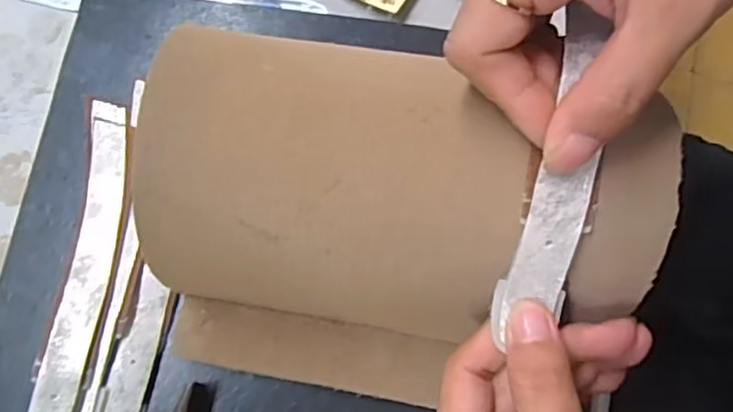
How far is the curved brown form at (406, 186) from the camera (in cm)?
23.4
